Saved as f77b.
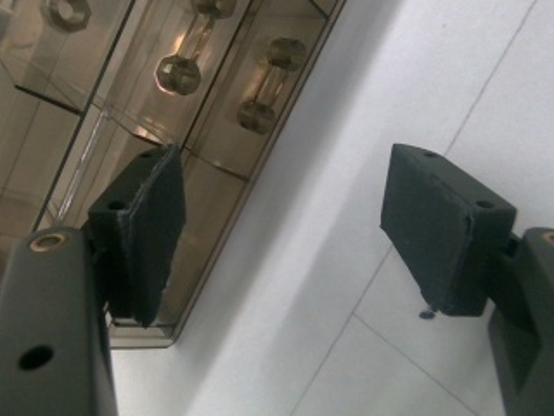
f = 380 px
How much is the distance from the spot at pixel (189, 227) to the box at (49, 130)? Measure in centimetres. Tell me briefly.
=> Looks like 5.9 cm.
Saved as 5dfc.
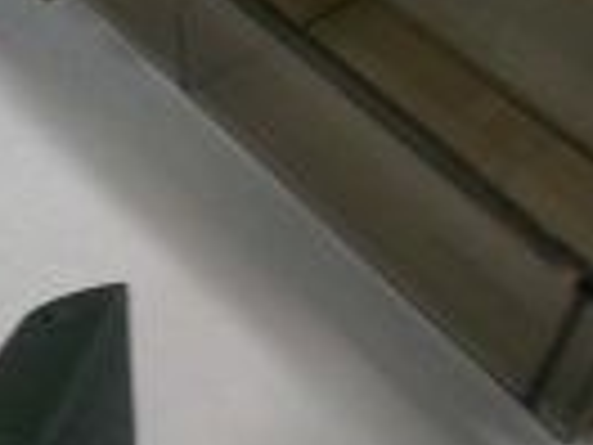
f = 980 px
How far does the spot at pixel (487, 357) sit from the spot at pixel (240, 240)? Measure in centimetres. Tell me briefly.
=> Approximately 4.0 cm.
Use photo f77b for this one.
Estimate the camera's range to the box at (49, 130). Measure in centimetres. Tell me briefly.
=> 10.4 cm.
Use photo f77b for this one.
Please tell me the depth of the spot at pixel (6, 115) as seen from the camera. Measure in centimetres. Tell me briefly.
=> 9.6 cm from the camera.
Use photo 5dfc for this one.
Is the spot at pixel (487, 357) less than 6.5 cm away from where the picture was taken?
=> No.
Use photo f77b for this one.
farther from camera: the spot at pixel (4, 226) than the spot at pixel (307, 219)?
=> No.
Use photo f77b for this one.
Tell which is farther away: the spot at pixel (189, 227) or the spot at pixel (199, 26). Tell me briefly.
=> The spot at pixel (189, 227).
